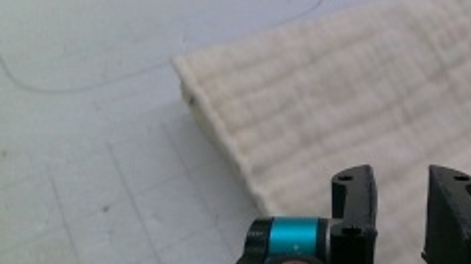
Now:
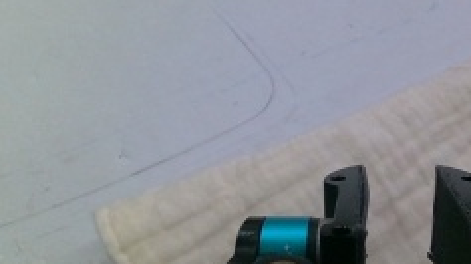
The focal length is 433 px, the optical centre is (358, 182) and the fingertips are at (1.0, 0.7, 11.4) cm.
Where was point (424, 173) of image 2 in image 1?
out of view
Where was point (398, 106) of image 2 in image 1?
out of view
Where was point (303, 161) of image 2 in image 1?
[361, 25]
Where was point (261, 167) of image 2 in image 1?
[323, 27]
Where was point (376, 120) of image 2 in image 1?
out of view
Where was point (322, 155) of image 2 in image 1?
[379, 22]
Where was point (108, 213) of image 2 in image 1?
[184, 56]
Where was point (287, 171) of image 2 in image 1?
[347, 32]
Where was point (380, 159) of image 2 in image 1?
[433, 30]
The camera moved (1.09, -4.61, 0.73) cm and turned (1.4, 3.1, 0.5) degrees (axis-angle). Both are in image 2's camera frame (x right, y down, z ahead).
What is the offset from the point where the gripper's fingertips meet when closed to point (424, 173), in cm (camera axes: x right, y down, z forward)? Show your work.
Match in image 1: out of view, so can't triangulate
Depth ~ 17.8 cm
Right of the camera = (x - centre x) * depth / focal length = (424 - 358) * 17.8 / 433 = 2.7 cm
Down from the camera = (y - centre y) * depth / focal length = (173 - 182) * 17.8 / 433 = -0.4 cm
From the fingertips = (right, down, depth) - fingertips = (2.7, -0.4, 17.8) - (1.0, 0.7, 11.4) = (1.7, -1.1, 6.4) cm
Would the fingertips close on that exact spot? no
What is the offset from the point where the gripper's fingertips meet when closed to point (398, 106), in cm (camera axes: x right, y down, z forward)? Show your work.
Match in image 1: out of view, so can't triangulate
Depth ~ 18.8 cm
Right of the camera = (x - centre x) * depth / focal length = (398 - 358) * 18.8 / 433 = 1.7 cm
Down from the camera = (y - centre y) * depth / focal length = (106 - 182) * 18.8 / 433 = -3.3 cm
From the fingertips = (right, down, depth) - fingertips = (1.7, -3.3, 18.8) - (1.0, 0.7, 11.4) = (0.7, -4.0, 7.4) cm
Would the fingertips close on that exact spot? no
